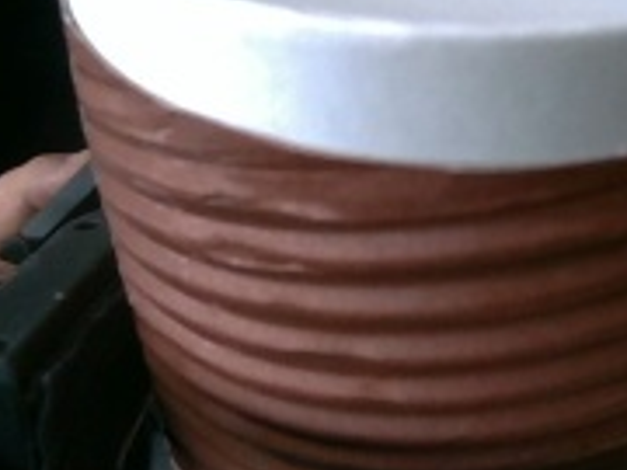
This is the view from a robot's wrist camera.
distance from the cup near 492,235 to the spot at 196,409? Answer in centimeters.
About 3.2 centimetres
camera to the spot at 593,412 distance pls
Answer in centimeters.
About 5.4 centimetres
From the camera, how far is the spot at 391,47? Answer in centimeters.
About 4.1 centimetres
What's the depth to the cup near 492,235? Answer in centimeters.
About 4.7 centimetres
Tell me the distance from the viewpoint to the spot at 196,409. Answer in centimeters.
About 6.6 centimetres
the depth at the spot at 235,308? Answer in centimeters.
About 5.6 centimetres
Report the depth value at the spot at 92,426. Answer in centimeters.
About 7.6 centimetres
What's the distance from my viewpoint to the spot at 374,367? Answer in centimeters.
About 5.4 centimetres
